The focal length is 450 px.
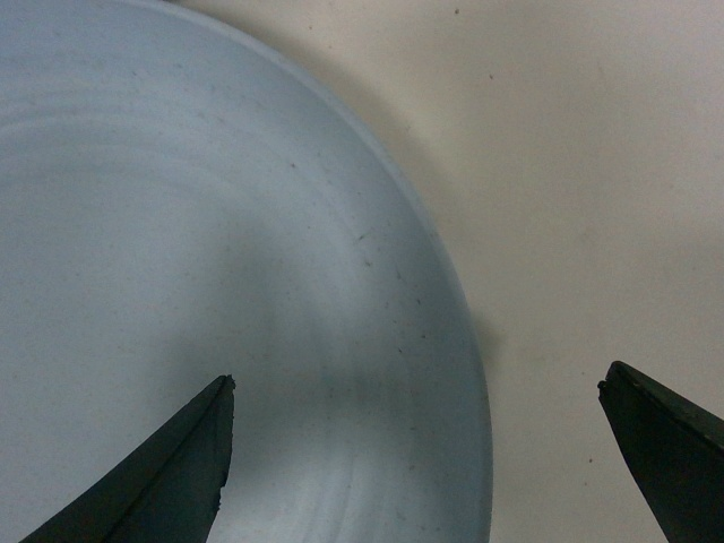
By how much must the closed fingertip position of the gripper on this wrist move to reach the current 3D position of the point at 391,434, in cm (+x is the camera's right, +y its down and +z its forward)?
(0.0, 1.7, 1.2)

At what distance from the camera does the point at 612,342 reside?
0.123 metres

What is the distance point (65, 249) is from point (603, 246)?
0.153m

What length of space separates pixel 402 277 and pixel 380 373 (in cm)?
2.6

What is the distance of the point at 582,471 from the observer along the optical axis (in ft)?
0.389

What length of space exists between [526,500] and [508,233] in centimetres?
7.2

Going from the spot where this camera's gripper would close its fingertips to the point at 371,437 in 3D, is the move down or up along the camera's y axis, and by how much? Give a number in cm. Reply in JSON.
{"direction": "down", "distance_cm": 1.8}

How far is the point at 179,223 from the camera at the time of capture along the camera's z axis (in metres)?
0.127

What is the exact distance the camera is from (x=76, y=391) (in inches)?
4.81

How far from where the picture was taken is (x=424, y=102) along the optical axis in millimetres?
133

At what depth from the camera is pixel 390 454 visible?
11.2 centimetres

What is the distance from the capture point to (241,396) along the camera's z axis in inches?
4.73

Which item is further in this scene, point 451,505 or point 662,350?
point 662,350

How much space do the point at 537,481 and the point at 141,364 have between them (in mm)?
111

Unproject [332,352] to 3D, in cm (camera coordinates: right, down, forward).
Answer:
(-0.8, 2.0, 11.9)

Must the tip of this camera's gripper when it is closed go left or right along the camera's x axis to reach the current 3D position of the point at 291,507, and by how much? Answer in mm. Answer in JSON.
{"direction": "left", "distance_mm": 26}

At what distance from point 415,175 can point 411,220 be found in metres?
0.032

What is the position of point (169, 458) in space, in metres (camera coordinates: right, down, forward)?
(-0.033, 0.031, 0.076)

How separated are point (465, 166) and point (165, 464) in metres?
0.105

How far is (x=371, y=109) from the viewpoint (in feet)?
0.434

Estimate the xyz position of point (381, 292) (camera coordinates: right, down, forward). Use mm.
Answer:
(5, 4, 113)

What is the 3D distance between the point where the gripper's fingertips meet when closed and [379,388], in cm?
1.6

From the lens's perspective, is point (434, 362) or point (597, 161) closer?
point (434, 362)

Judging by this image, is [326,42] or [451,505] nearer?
[451,505]

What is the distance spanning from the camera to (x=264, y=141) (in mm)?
120
